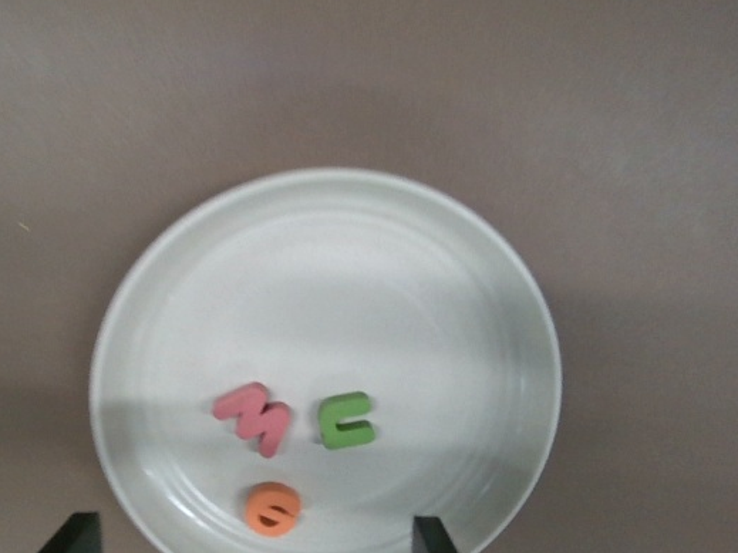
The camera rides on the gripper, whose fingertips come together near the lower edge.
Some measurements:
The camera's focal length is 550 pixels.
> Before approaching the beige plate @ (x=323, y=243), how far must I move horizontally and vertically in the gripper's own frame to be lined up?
Move 2.2 cm to the right and 8.8 cm up.
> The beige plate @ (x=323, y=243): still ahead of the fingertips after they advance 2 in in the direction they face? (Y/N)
Y
